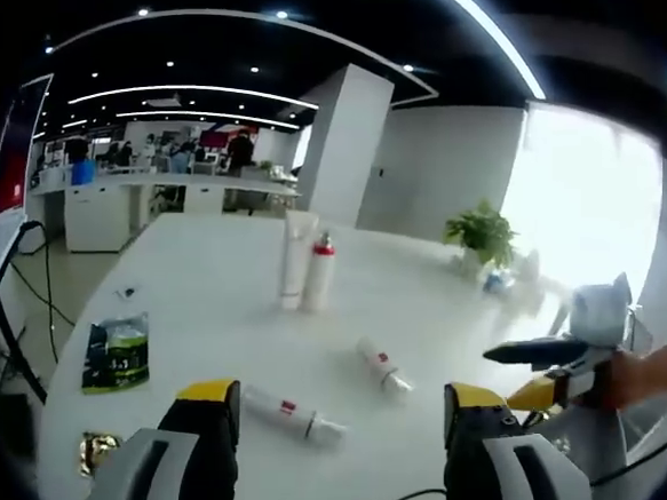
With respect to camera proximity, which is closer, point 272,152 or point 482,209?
point 482,209

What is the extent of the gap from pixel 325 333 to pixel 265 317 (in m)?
0.110

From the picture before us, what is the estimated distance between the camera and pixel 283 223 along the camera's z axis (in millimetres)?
1083

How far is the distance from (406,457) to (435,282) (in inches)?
26.82

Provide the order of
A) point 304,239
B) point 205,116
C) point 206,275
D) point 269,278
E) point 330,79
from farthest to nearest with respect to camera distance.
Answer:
point 205,116 → point 330,79 → point 269,278 → point 206,275 → point 304,239

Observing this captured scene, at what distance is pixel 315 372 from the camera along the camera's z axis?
31.0 centimetres

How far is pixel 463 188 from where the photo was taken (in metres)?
2.415

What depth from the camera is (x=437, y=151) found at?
2.725 meters

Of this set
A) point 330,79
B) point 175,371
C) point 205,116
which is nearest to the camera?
point 175,371

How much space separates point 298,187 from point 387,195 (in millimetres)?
1289

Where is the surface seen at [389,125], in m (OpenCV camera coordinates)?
(0.877, -2.048, 3.491)

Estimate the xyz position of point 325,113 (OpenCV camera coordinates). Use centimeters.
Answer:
(-11.3, -166.9, 262.1)

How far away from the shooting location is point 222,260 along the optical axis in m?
0.585

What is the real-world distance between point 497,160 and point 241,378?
112.02 inches

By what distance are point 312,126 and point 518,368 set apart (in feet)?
10.606

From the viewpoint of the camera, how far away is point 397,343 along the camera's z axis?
0.415 metres

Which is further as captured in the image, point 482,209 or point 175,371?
point 482,209

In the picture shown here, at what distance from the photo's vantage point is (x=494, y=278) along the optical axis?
895 millimetres

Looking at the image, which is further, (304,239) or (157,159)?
(157,159)

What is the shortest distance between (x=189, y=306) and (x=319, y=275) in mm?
251

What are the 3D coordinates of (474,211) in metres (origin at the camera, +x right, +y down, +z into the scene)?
(0.696, -0.210, 1.053)

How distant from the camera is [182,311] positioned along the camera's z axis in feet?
1.158

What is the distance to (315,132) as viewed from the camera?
281.7 centimetres
